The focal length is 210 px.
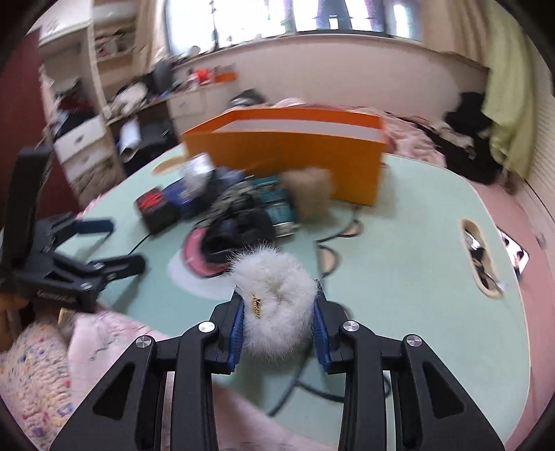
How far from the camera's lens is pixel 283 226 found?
6.56 inches

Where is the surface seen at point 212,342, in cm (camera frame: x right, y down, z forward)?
(-2.3, 4.1, 7.0)

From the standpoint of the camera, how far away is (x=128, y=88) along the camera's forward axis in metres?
1.245

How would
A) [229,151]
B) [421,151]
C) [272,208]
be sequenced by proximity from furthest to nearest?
[421,151] > [229,151] > [272,208]

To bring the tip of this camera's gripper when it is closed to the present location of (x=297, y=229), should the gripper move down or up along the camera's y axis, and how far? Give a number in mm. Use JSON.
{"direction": "up", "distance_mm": 39}

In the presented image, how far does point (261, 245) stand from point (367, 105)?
1.418 meters

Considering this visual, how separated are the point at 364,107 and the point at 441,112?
532mm

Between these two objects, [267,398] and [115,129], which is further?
[115,129]

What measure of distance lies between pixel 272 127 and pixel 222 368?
0.327 meters

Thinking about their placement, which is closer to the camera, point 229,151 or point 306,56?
point 229,151

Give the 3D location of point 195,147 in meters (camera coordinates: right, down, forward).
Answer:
(-0.102, -0.108, 0.242)

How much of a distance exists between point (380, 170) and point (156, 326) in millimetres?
218

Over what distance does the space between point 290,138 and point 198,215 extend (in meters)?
0.118

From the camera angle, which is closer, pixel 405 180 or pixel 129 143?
pixel 405 180

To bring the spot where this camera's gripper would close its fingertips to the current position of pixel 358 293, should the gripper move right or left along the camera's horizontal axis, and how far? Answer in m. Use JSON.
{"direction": "right", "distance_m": 0.052}

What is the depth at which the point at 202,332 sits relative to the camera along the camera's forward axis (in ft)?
0.228

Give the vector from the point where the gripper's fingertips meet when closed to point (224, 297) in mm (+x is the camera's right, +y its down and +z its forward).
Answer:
(-35, 7, 6)

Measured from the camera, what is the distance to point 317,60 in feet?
3.432

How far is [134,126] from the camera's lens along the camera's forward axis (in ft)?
4.466

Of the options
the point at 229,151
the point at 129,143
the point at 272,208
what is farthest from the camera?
the point at 129,143

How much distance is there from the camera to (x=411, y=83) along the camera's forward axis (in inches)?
34.25

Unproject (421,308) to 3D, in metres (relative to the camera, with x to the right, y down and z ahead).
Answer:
(0.097, 0.050, 0.112)

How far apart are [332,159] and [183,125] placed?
156.6cm

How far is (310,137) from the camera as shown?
181 millimetres

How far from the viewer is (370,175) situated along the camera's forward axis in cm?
17.9

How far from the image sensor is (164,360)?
5.8 centimetres

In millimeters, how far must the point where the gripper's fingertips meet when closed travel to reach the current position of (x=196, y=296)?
57
